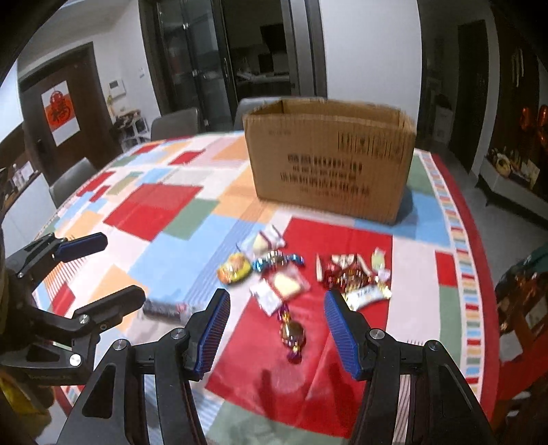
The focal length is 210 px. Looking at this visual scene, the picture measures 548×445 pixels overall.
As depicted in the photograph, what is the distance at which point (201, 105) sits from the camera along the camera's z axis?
1.55m

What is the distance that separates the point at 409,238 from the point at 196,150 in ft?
2.12

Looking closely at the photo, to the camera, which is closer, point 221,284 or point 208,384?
point 208,384

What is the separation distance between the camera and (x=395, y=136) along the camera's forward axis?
0.19 m

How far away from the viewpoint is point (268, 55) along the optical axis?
2.72m

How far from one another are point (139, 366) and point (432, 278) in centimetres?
30.4

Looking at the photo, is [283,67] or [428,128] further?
[283,67]

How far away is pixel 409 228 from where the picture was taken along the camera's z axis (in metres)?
0.28

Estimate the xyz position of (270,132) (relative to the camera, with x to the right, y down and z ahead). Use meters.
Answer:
(-0.009, -0.140, 0.263)

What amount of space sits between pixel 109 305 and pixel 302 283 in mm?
195

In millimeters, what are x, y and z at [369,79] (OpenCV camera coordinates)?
(547, -929, 915)

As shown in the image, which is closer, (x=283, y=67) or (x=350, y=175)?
(x=350, y=175)

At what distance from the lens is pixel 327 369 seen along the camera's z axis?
171 mm

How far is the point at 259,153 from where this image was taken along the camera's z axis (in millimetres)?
296

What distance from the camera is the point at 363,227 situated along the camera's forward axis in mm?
296

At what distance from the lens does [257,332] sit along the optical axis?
0.680ft

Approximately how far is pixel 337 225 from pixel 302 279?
0.363 feet

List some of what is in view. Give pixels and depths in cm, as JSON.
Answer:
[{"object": "patchwork tablecloth", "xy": [164, 205], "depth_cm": 40.7}]
